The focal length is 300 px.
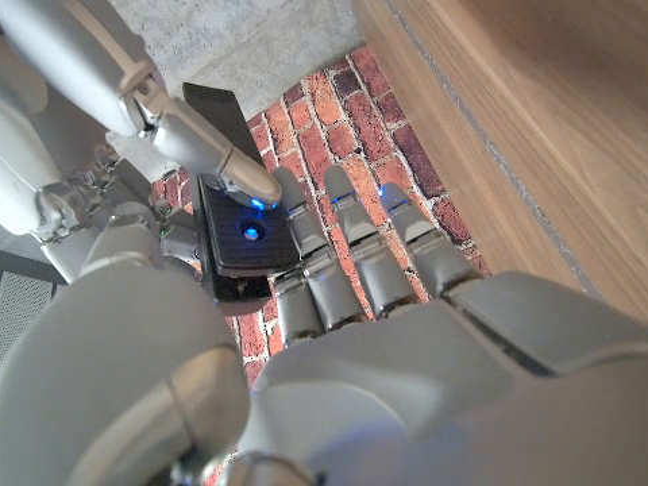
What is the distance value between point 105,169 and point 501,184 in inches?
14.44

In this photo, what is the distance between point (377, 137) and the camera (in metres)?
0.715

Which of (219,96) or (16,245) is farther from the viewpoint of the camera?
(16,245)

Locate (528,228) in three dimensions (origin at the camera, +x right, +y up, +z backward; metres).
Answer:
(0.205, 0.013, -0.330)

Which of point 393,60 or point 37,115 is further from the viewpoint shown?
point 393,60

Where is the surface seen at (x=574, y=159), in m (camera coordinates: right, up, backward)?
(0.165, 0.050, -0.221)

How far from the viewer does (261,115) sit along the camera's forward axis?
35.00 inches

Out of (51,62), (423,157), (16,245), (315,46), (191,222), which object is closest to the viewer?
(51,62)

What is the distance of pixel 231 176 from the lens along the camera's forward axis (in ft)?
0.441

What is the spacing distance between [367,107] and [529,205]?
53.1cm

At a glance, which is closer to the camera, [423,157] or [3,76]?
[3,76]

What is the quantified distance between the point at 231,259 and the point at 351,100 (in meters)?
0.734

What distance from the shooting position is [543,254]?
32.2 cm

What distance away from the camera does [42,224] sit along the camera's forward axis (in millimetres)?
116

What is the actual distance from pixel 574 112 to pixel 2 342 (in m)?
1.603

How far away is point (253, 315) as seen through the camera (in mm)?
671

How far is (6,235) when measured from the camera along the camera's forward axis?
3.355ft

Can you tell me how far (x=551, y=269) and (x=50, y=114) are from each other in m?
0.395

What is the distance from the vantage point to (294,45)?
2.680 feet

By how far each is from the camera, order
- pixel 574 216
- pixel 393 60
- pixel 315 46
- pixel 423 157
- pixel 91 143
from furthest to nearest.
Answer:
pixel 315 46, pixel 423 157, pixel 393 60, pixel 574 216, pixel 91 143

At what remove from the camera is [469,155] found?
0.412 m

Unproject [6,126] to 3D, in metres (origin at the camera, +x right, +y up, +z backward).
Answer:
(-0.118, 0.040, -0.100)

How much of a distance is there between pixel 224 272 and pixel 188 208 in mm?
827
